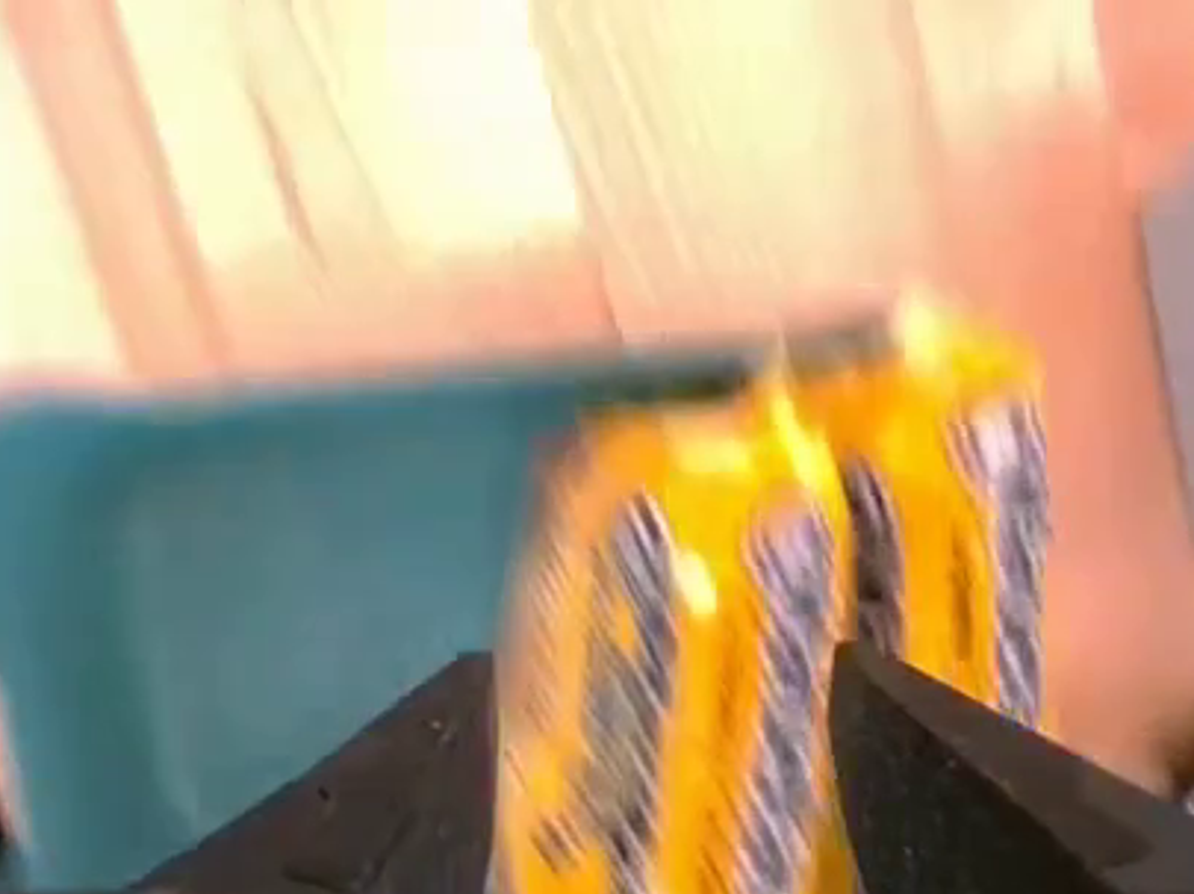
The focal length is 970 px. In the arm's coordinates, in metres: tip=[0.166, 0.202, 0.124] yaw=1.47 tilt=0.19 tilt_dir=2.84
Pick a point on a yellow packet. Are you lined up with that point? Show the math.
Yellow packet: at (738, 680)
Going straight down, the gripper lands at: (589, 513)
Error right in the image ~ 0.022 m
Error up in the image ~ -0.017 m
Image right, in the arm's axes = (cos(yaw), sin(yaw)) = (cos(1.47), sin(1.47)) = (0.101, 0.995)
Image up, in the arm's axes = (-sin(yaw), cos(yaw)) = (-0.995, 0.101)
Move = error right * image right + error up * image up = 0.022 * (0.101, 0.995) + (-0.017) * (-0.995, 0.101) = (0.019, 0.020) m
Target = tip + move = (0.166, 0.202) + (0.019, 0.020) = (0.185, 0.222) m
Length of the move = sqrt(0.019**2 + 0.020**2) = 0.028 m
Lined up (within 0.02 m)? 0.028 >= 0.02, so no
